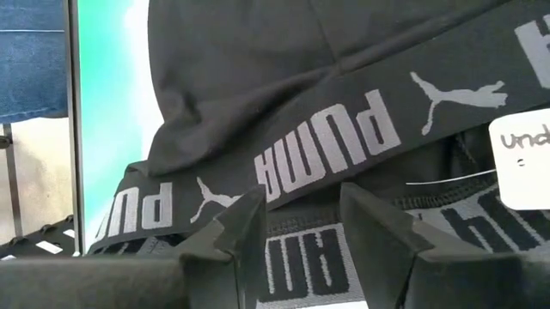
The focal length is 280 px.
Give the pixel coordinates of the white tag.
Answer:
(520, 163)

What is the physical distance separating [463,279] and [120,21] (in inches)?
11.04

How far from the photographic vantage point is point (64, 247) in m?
0.456

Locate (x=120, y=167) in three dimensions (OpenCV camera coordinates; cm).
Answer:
(-14.8, 1.3, 27.1)

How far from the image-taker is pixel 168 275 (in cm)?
3.6

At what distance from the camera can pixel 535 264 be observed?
0.035 meters

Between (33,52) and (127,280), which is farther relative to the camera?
(33,52)

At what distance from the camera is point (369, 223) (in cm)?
8.0

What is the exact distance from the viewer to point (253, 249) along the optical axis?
7.5 centimetres

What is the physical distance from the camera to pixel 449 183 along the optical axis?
4.79 inches

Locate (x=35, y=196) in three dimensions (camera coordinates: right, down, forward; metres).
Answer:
(-1.468, 0.256, 1.711)

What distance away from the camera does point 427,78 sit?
0.119 metres

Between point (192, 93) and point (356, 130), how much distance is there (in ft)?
0.306

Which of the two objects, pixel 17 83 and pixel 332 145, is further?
pixel 17 83

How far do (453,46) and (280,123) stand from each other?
82 millimetres

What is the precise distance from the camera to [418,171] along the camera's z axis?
0.124m

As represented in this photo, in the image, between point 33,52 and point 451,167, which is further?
point 33,52

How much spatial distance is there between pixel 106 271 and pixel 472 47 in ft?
0.471
